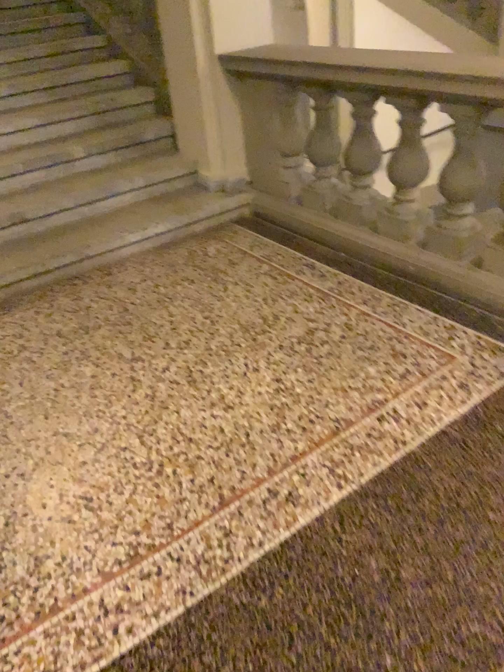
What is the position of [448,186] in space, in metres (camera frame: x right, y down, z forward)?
(0.80, -0.57, 2.26)

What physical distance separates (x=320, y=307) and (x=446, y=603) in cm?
135

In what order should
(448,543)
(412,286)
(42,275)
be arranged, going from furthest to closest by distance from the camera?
(42,275), (412,286), (448,543)

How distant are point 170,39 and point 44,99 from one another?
1.01 m

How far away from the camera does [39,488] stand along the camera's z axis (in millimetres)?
1652

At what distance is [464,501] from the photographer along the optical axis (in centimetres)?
149

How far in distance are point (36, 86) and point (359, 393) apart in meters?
3.09

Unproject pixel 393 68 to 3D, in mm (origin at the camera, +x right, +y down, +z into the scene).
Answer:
(546, -995, 2139)

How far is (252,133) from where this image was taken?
3068 mm

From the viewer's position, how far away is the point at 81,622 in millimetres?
1295

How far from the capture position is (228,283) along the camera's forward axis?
265cm

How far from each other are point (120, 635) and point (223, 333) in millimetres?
1234

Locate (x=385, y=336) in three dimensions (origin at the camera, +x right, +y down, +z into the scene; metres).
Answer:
(0.52, 0.03, 2.16)

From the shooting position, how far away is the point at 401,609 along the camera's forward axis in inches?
49.3

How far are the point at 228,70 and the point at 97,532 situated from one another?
2413 millimetres

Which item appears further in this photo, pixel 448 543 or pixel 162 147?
pixel 162 147

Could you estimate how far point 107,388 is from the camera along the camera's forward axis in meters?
2.04

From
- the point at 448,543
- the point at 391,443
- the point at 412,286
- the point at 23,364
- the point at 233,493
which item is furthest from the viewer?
the point at 412,286

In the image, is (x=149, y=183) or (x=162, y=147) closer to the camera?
(x=149, y=183)

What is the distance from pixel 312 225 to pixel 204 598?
2.05 m

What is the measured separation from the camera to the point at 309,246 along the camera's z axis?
292 cm

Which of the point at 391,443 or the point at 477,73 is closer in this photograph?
the point at 391,443

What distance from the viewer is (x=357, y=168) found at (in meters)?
2.58
